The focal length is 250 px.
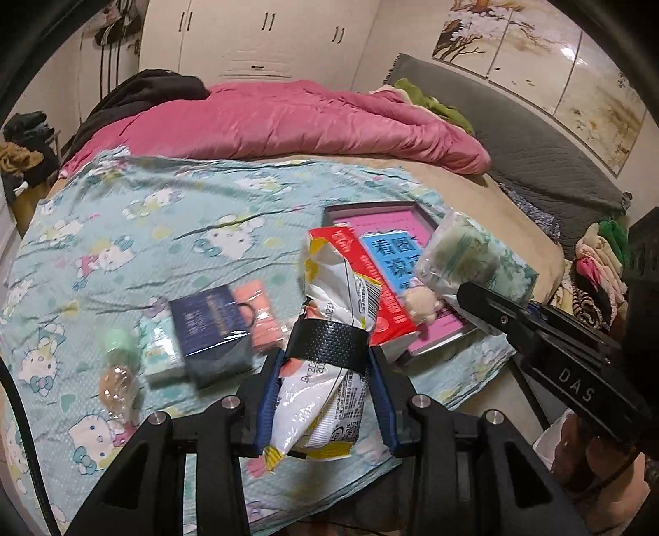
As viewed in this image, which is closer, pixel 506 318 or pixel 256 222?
pixel 506 318

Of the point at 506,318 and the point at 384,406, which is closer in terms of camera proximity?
the point at 384,406

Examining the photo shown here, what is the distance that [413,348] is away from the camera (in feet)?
1.065

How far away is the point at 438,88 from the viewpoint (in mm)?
1355

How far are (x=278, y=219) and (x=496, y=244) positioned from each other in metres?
0.377

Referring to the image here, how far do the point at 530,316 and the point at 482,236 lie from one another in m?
0.058

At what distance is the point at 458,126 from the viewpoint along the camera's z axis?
4.009 feet

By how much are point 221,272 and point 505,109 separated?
6.275 ft

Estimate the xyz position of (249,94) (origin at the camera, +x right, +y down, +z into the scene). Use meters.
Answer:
(-0.409, -1.025, 1.002)

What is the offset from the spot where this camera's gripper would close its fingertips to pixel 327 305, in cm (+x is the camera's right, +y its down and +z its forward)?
(0.1, -2.7, -1.6)

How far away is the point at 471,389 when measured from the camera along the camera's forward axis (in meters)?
0.340

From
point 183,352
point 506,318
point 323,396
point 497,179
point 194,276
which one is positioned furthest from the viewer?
point 497,179

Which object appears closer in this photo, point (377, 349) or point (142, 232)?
point (377, 349)

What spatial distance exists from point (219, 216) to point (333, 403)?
1.326 feet

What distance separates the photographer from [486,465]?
0.158 ft

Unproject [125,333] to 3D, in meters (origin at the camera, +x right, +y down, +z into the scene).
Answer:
(-0.236, 0.053, 0.222)

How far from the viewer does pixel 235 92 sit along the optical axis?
992 mm

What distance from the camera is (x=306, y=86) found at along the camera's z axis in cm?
129.7

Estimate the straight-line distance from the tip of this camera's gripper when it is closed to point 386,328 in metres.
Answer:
0.130

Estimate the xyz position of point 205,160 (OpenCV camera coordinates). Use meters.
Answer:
(-0.278, -0.291, 0.475)

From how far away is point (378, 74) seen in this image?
2.055 meters

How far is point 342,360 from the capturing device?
103 mm

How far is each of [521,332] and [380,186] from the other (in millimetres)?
570

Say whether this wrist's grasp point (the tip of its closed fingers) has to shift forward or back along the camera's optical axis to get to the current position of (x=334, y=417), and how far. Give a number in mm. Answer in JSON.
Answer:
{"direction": "back", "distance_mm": 36}

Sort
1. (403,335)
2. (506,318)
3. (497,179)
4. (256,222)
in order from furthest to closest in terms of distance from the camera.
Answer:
1. (497,179)
2. (256,222)
3. (403,335)
4. (506,318)

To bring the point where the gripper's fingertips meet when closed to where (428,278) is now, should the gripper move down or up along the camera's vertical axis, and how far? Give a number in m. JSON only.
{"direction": "up", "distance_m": 0.041}

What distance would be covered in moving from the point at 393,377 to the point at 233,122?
0.695 m
